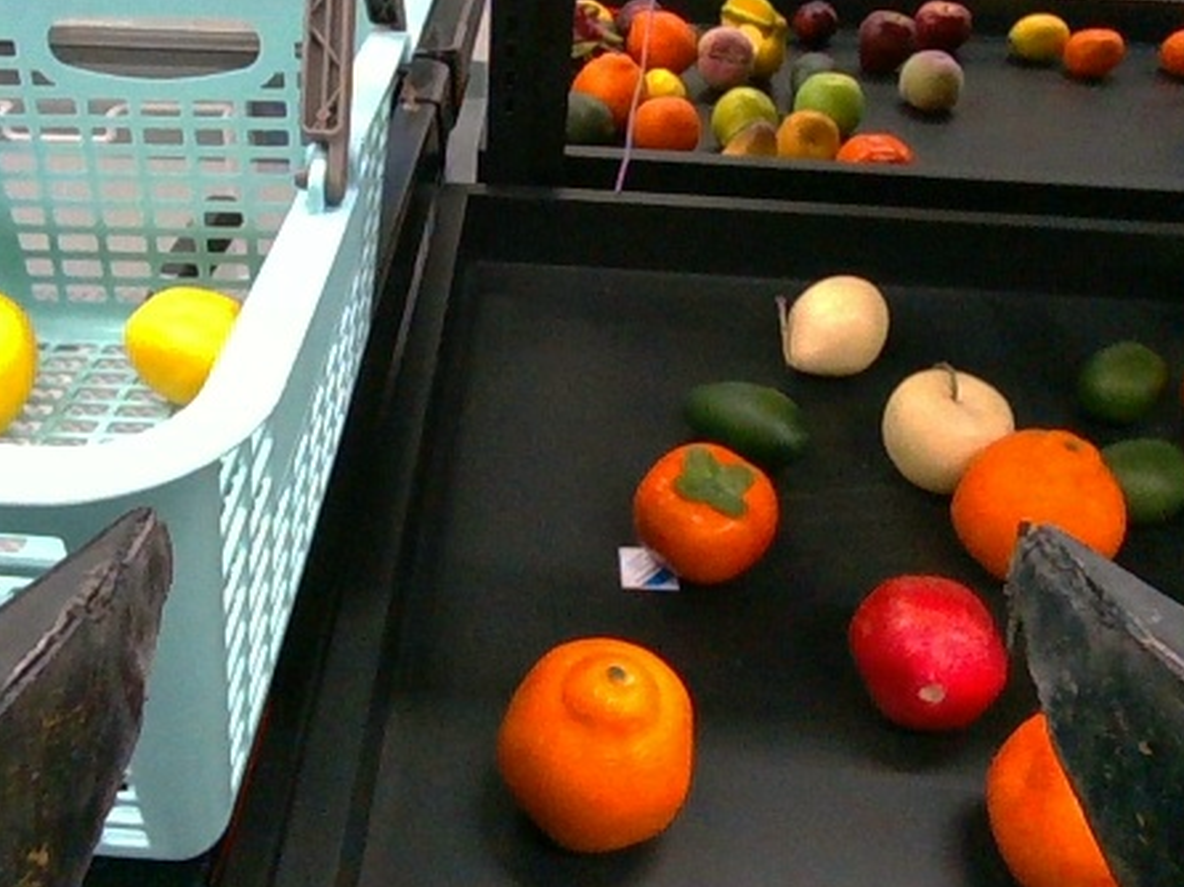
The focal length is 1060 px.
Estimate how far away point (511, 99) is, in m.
0.93
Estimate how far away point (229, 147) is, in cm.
53.1
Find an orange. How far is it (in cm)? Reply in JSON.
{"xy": [593, 736], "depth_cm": 45.6}
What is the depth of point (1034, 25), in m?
1.57
